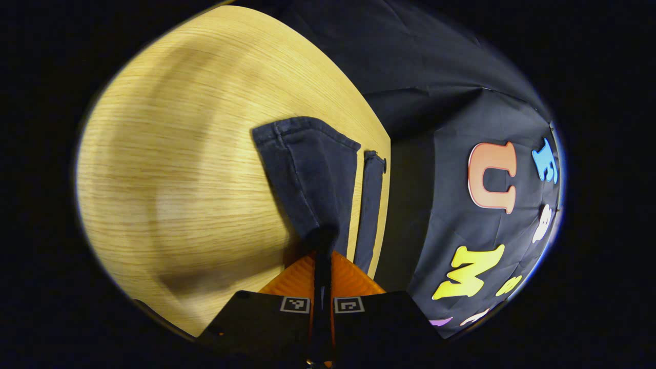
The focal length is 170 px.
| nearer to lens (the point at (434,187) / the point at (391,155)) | The point at (434,187). |
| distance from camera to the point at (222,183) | 0.09 metres. |
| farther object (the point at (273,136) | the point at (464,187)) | The point at (464,187). |
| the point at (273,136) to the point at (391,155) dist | 0.60 metres. |
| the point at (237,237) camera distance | 0.10 metres. |
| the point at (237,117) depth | 0.09 metres. |
